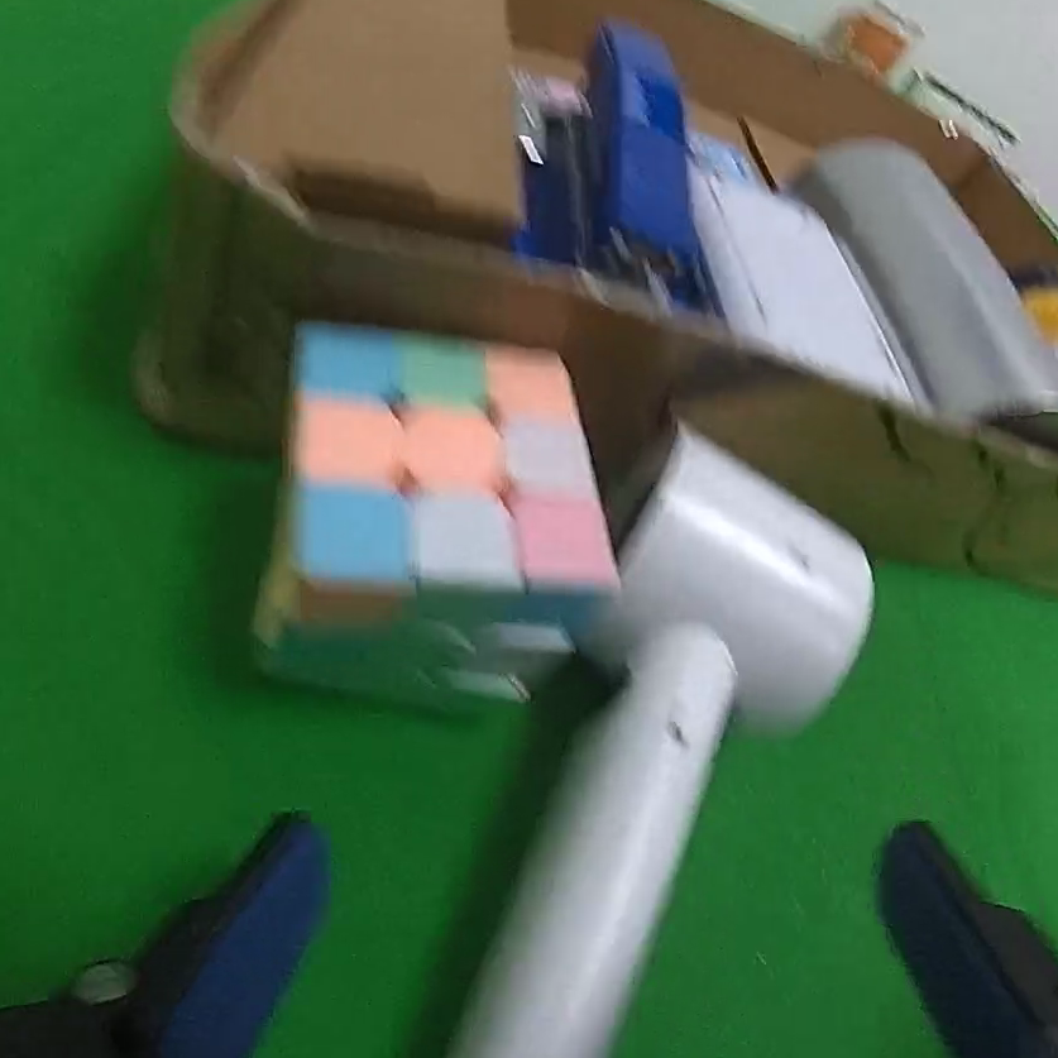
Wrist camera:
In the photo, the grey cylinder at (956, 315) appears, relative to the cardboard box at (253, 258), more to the right.
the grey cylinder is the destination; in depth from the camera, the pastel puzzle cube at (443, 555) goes farther
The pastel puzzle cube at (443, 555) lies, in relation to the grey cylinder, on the left side of it in the image.
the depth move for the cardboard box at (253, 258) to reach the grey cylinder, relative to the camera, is farther
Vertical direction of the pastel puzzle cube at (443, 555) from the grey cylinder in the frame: down
